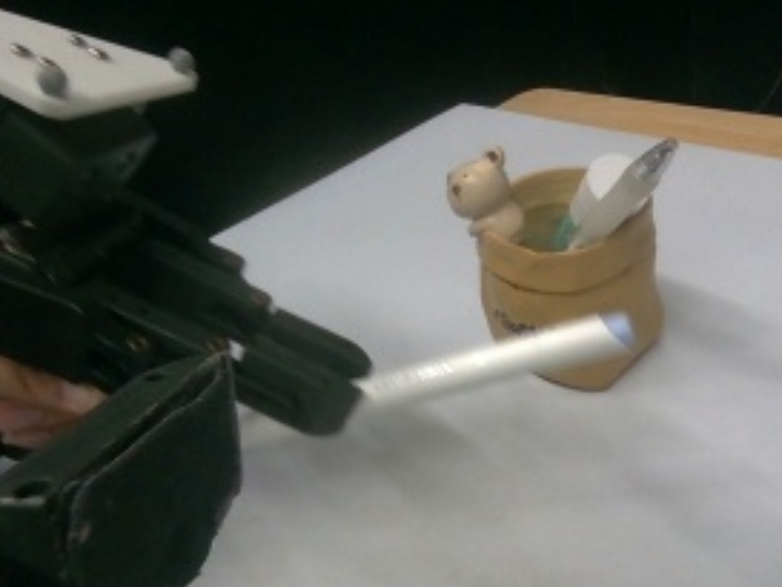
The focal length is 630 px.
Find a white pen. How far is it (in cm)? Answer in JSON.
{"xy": [594, 336], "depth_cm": 18.8}
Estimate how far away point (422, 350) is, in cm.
34.1
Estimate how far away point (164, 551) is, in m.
0.07
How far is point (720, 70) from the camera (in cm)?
140.9
